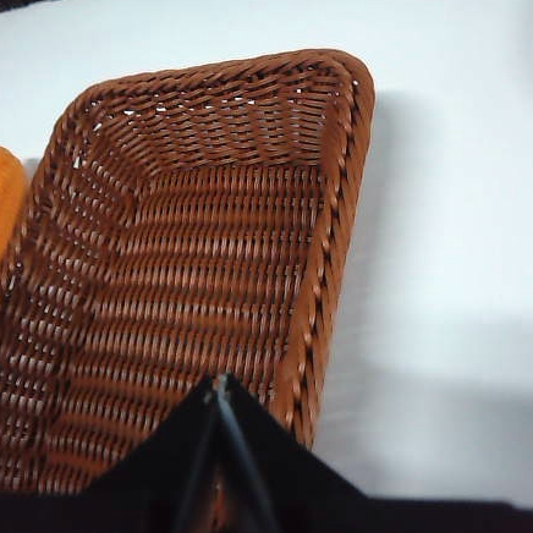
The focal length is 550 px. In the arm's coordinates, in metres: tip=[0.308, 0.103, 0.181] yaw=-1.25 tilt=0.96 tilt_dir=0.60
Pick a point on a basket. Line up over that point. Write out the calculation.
Basket: at (177, 248)
Spot straight below the gripper: (347, 516)
Gap right in the image ≈ -0.081 m
Gap up in the image ≈ 0.151 m
Image right, in the arm's axes = (cos(yaw), sin(yaw)) = (cos(-1.25), sin(-1.25)) = (0.315, -0.949)
Image up, in the arm's axes = (-sin(yaw), cos(yaw)) = (0.949, 0.315)
Move = gap right · image right + gap up · image up = -0.081 · (0.315, -0.949) + 0.151 · (0.949, 0.315) = (0.118, 0.124) m
Goal = tip + move = (0.308, 0.103) + (0.118, 0.124) = (0.426, 0.227) m
Length of the move = √(0.118² + 0.124²) = 0.171 m
Lined up before the move (within 0.02 m)? 0.171 ≥ 0.02, so no
